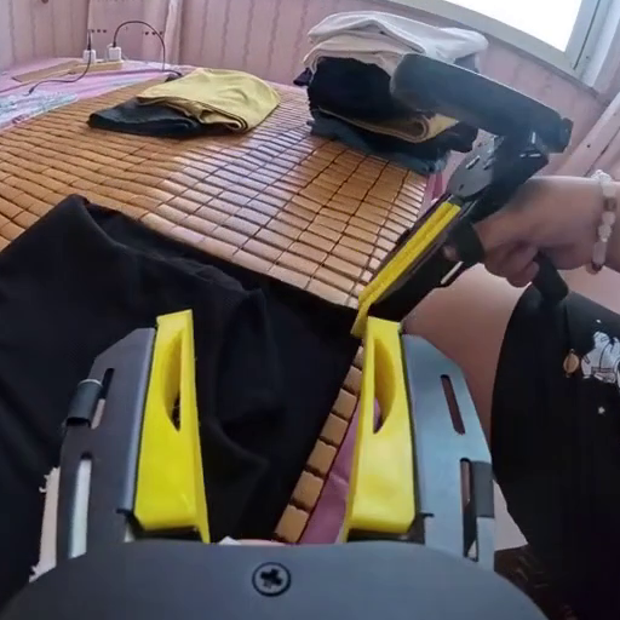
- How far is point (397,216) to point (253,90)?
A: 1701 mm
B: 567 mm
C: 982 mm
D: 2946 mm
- B
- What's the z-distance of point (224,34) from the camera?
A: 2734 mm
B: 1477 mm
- B
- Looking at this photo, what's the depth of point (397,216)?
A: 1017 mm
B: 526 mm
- B
